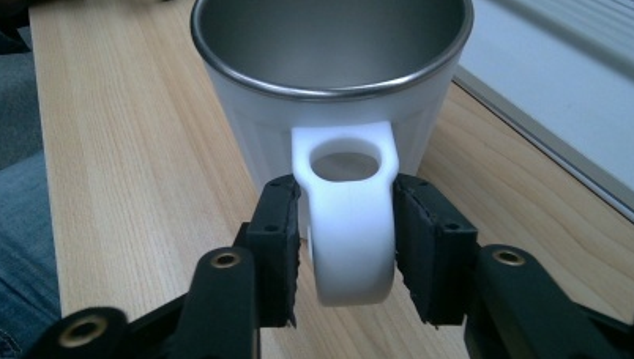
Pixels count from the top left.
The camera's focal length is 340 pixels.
Q1. I'd like the distance from the camera to the point at (601,295).
[1] 6.0 inches [2] 24.7 inches [3] 12.2 inches
A1. 1

Q2. I'd like the distance from the camera to the point at (314,25).
[1] 2.9 inches [2] 1.5 inches [3] 5.7 inches
A2. 3

Q3. What depth would a depth sensor at the camera report for the point at (3,337)?
[1] 2.8 inches [2] 5.1 inches [3] 9.5 inches [4] 17.6 inches
A3. 3

Q4. How far off is the point at (54,211) from whoever took this picture?
[1] 12.9 inches [2] 7.4 inches
A4. 2

Q5. The point at (185,133) closer than 10 inches to the lens?
[1] Yes [2] No
A5. 1

